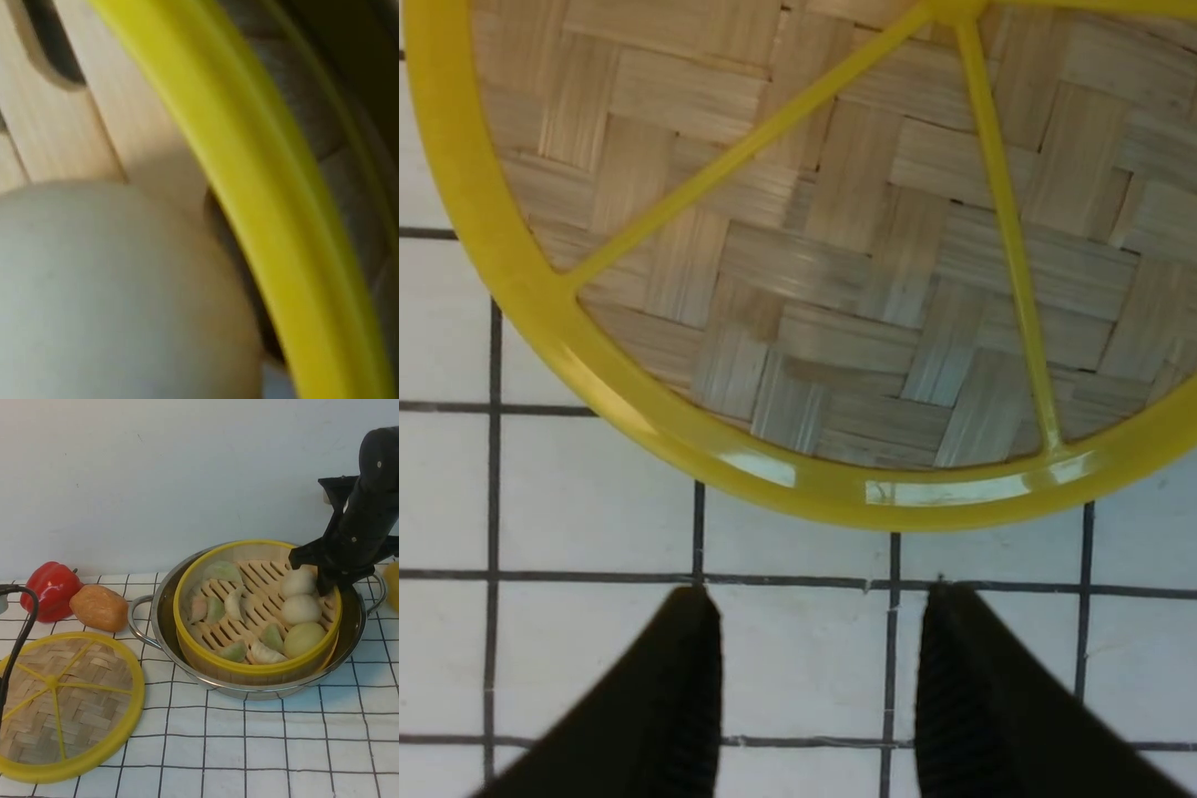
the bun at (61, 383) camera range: 10.1 cm
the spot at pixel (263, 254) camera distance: 8.4 cm
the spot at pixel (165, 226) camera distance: 11.2 cm
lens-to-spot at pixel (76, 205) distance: 11.2 cm
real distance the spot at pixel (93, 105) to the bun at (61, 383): 3.8 cm
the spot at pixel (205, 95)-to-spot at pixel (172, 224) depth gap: 3.0 cm
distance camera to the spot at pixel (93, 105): 12.1 cm
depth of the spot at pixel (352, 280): 8.6 cm
